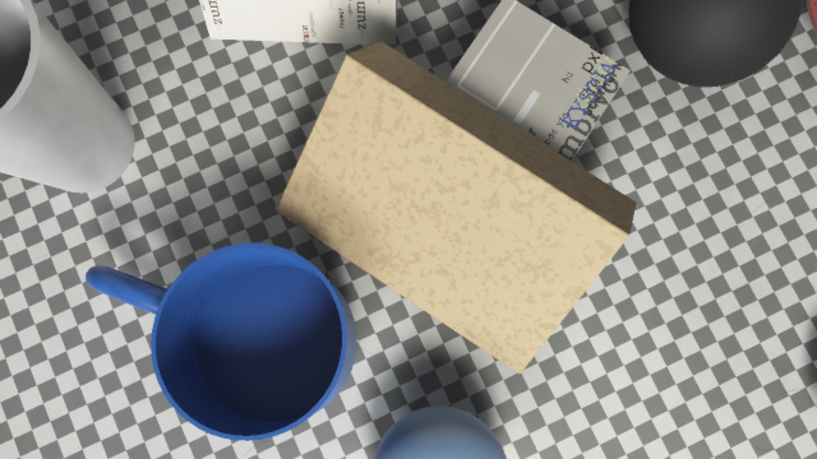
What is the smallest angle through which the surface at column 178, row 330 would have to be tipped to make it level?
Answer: 90°
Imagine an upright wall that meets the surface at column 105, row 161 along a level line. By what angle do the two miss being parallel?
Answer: 5°
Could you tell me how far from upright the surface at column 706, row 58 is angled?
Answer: 24°
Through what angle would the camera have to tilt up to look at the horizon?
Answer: 80°
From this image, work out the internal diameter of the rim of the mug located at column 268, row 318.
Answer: 7 cm
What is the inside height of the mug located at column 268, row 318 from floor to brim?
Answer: 5 cm
